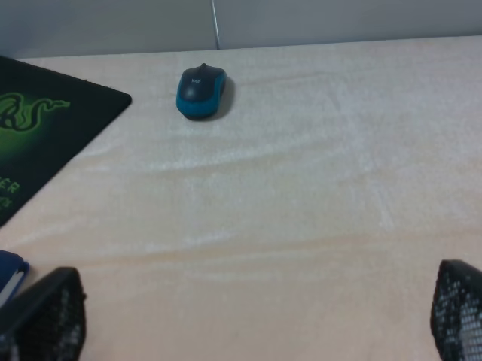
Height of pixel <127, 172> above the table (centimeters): 0.0
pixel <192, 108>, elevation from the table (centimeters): 2.2
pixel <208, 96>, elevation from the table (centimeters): 2.9
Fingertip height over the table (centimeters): 24.8
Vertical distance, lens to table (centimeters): 35.7
